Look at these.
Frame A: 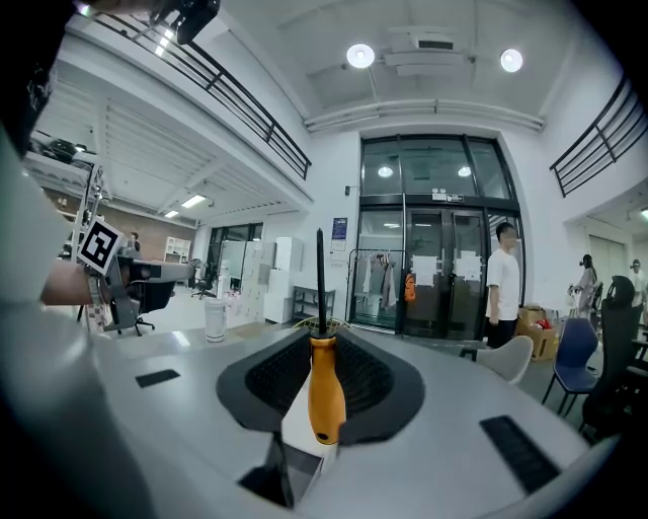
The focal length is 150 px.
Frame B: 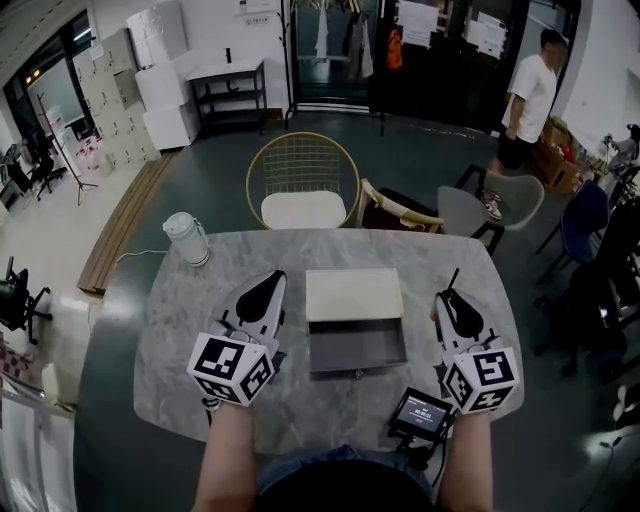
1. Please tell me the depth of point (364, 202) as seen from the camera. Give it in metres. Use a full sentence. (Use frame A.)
Point (364, 202) sits 3.12 m from the camera.
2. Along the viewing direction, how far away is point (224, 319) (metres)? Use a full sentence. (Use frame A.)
Relative to the camera, point (224, 319) sits at a depth of 0.57 m.
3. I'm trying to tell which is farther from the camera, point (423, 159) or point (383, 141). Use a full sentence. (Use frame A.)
Checking point (423, 159) against point (383, 141), the farther from the camera turns out to be point (383, 141).
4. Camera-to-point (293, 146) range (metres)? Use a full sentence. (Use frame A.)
Looking through the camera, point (293, 146) is about 2.95 m away.
